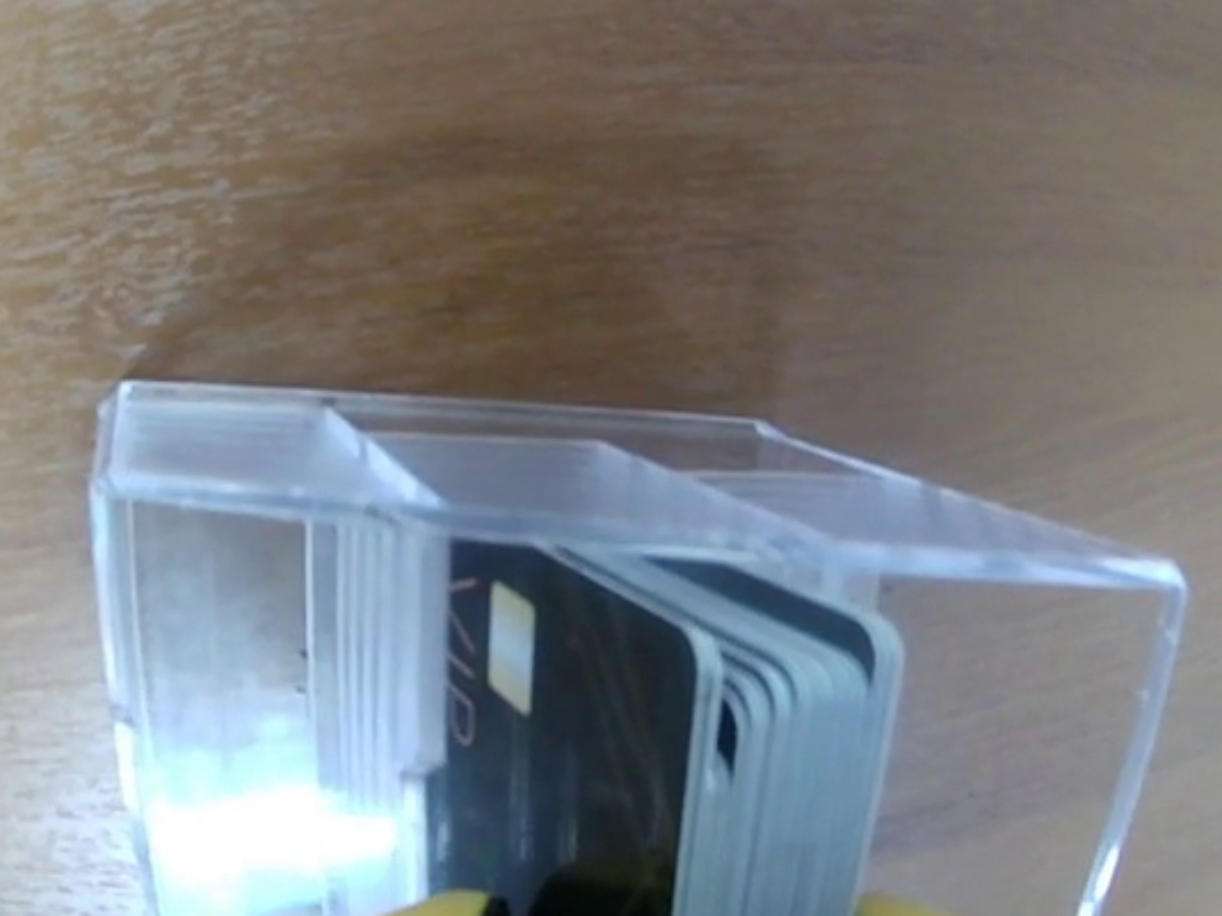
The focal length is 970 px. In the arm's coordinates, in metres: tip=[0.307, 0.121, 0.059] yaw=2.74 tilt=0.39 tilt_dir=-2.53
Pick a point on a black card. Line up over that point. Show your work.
Black card: at (574, 690)
Spot straight below the gripper: (718, 910)
Offset right in the image ~ -0.014 m
Offset up in the image ~ 0.027 m
Image right, in the arm's axes = (cos(yaw), sin(yaw)) = (cos(2.74), sin(2.74)) = (-0.920, 0.391)
Image up, in the arm's axes = (-sin(yaw), cos(yaw)) = (-0.391, -0.920)
Move = offset right * image right + offset up * image up = -0.014 * (-0.920, 0.391) + 0.027 * (-0.391, -0.920) = (0.002, -0.030) m
Target = tip + move = (0.307, 0.121) + (0.002, -0.030) = (0.309, 0.091) m
Length of the move = sqrt(0.002**2 + (-0.030)**2) = 0.030 m
Lined up to begin with (within 0.02 m)? 0.030 >= 0.02, so no
